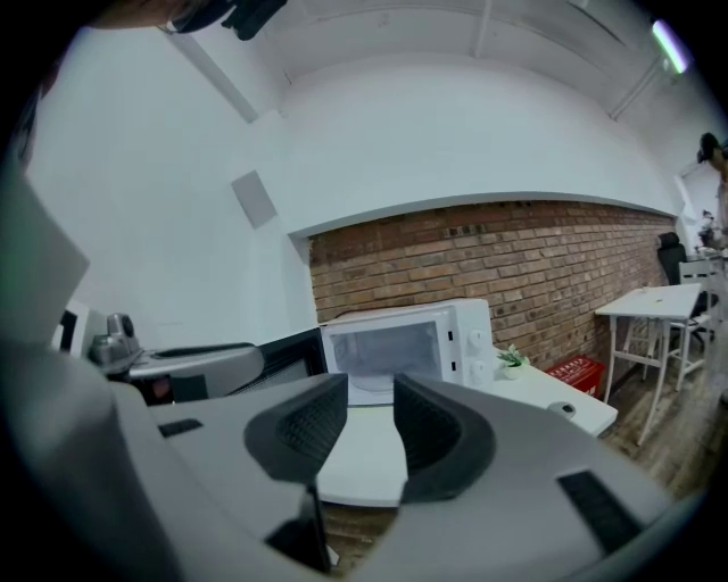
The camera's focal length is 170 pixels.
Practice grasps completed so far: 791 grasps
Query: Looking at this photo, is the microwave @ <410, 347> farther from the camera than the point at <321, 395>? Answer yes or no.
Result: Yes.
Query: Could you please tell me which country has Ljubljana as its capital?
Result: Slovenia
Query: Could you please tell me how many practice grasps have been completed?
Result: 791 grasps
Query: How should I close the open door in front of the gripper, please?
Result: Push it gently until it latches.
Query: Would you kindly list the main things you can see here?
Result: I can see a microwave, a small plant, a red crate, white tables, chairs, a brick wall and a gripper.
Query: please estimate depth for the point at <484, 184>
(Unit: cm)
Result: 59.1cm.
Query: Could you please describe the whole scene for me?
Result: A gripper with dark, ridged fingertips points toward an open white microwave on a white table in front of a brick wall. A small green plant stands beside the microwave, and a red crate sits further along the wall. Another white table and some chairs are in the background on the right.
